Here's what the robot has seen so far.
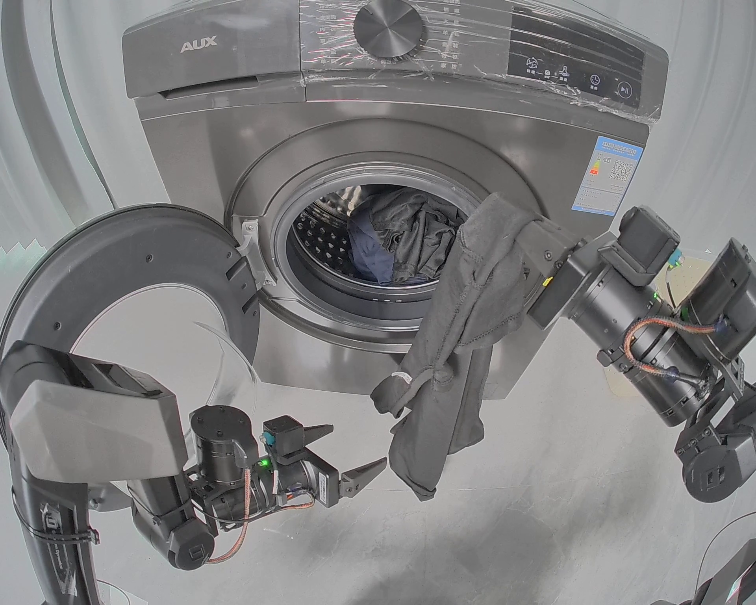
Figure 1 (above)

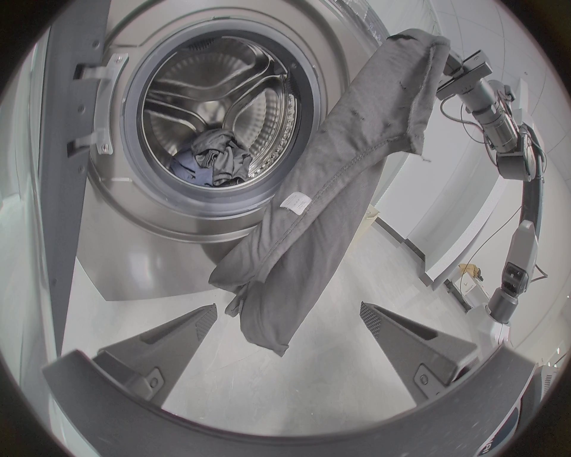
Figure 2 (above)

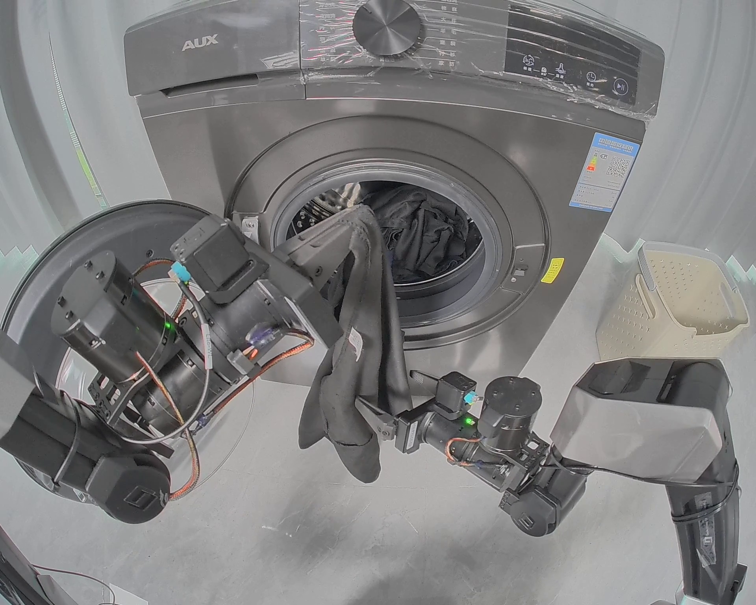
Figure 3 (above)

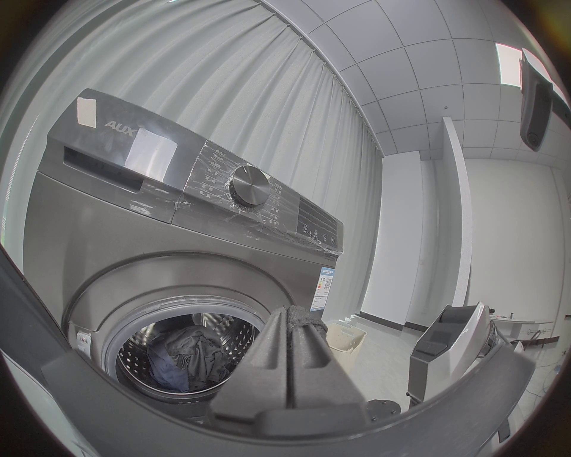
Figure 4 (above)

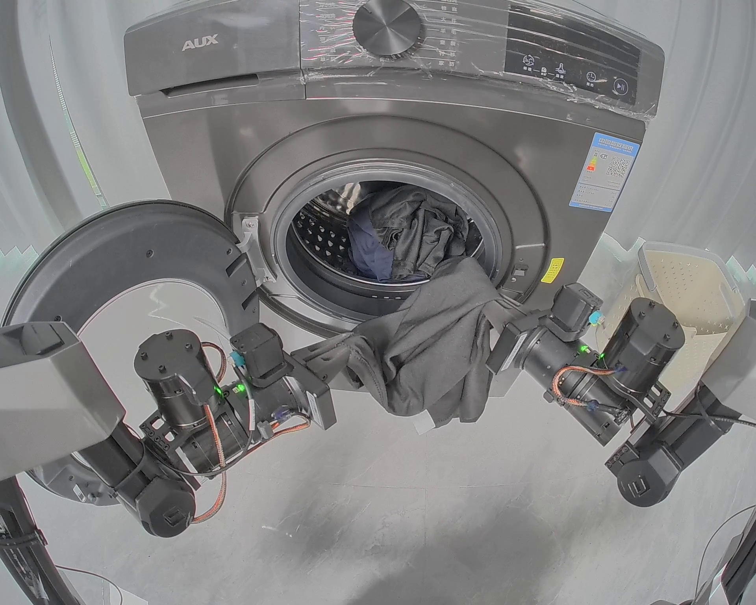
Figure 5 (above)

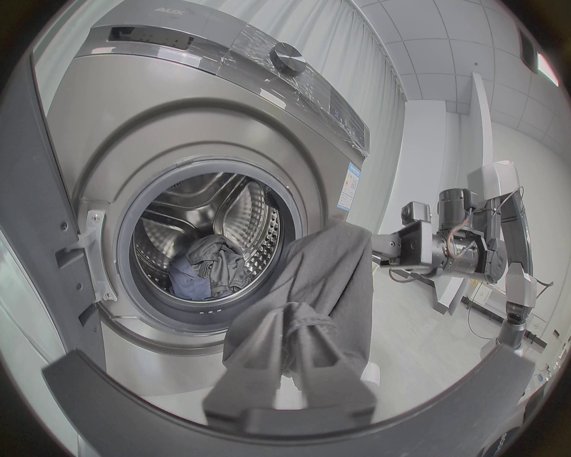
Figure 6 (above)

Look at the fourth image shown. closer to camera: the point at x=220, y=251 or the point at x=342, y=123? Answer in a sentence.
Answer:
Depth-wise, of the point at x=220, y=251 and the point at x=342, y=123, the nearer is the point at x=220, y=251.
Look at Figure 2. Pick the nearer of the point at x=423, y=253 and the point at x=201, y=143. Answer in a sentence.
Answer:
Comparing the point at x=423, y=253 with the point at x=201, y=143, the nearer to the camera is the point at x=201, y=143.
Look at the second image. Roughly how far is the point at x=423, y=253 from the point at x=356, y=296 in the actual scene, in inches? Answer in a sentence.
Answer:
The distance from the point at x=423, y=253 to the point at x=356, y=296 is 81.3 inches.
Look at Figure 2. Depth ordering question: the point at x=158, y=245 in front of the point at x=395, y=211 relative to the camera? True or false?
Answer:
True
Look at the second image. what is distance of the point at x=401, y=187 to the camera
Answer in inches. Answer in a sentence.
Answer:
Judging by eye, the point at x=401, y=187 is 75.3 inches from the camera.
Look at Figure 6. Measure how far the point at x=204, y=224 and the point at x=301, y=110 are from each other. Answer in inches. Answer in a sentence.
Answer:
Measured point to point, the point at x=204, y=224 and the point at x=301, y=110 are 15.9 inches apart.
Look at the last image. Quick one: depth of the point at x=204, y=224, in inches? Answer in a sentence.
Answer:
The point at x=204, y=224 is at a depth of 17.5 inches.
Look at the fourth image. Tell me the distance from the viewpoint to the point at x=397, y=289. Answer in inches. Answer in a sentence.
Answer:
Looking through the camera, the point at x=397, y=289 is about 72.4 inches away.
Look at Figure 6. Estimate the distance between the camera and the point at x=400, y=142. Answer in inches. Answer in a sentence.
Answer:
The point at x=400, y=142 appears at a camera distance of 76.8 inches.
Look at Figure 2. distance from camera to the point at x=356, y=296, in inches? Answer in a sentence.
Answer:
The camera sees the point at x=356, y=296 at a depth of 27.8 inches.
